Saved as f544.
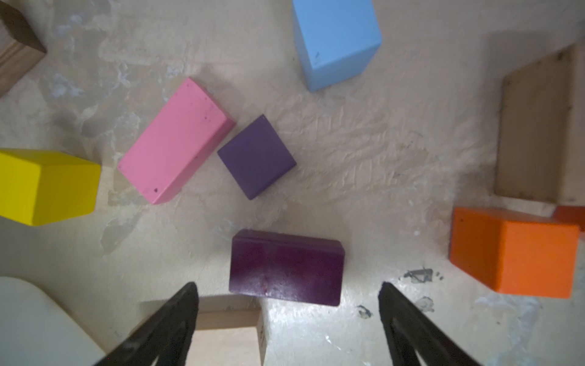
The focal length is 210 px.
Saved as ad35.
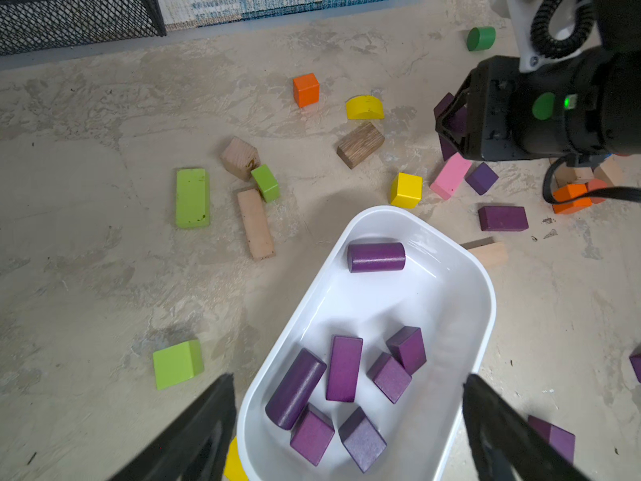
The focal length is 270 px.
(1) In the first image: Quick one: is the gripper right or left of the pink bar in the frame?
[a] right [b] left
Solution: [a] right
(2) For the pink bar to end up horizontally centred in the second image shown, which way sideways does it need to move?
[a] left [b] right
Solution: [a] left
